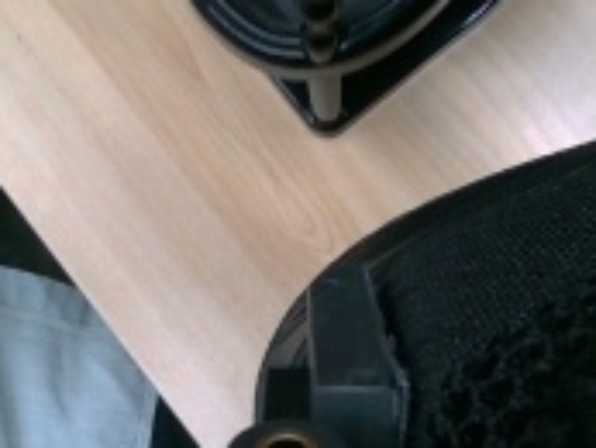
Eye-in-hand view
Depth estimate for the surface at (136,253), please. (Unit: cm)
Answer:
40.6 cm
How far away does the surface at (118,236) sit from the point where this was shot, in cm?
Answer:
40.7 cm
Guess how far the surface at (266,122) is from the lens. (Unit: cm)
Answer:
40.9 cm
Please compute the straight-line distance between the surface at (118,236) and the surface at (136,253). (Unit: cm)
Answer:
1.3 cm
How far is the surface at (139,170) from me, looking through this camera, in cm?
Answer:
41.1 cm
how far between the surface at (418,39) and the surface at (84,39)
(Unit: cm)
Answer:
18.2 cm
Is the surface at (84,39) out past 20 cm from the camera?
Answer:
yes
